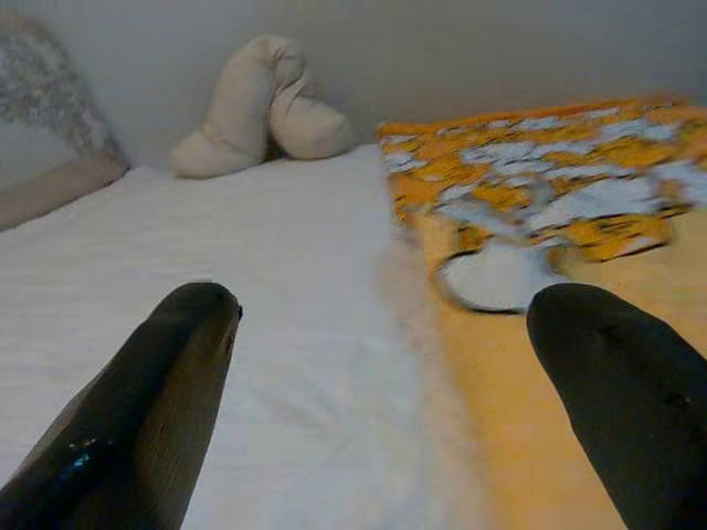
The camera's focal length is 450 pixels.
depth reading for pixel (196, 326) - 8 cm.
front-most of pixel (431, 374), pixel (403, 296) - Pixel (431, 374).
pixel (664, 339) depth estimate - 7 cm.
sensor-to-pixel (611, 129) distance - 94 cm.
